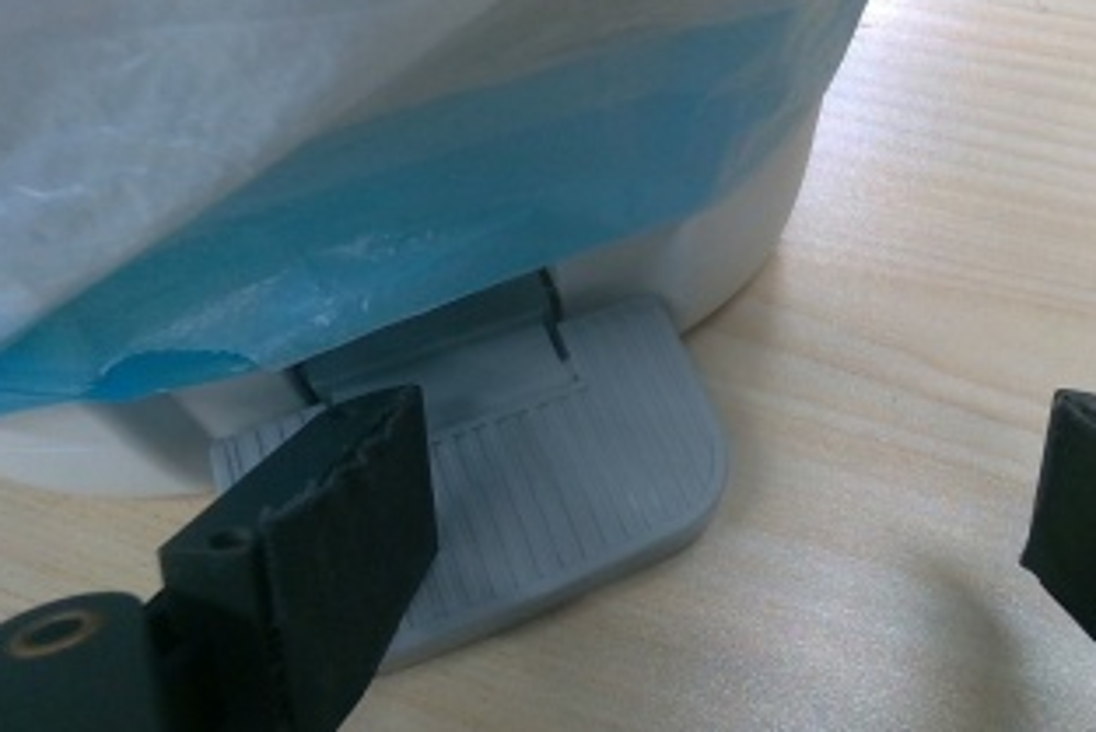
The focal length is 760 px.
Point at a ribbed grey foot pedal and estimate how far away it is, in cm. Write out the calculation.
Location: (579, 471)
Endpoints: (480, 331), (569, 597)
Size in the image = √((569 − 480)² + (597 − 331)²) = 280 px
Real size ≈ 4.3 cm
Depth = focal length × real size / size in the image = 760 × 4.3 / 280 = 11.7 cm
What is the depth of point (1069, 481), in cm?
8.3
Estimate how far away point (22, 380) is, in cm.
7.9
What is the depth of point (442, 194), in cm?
9.0
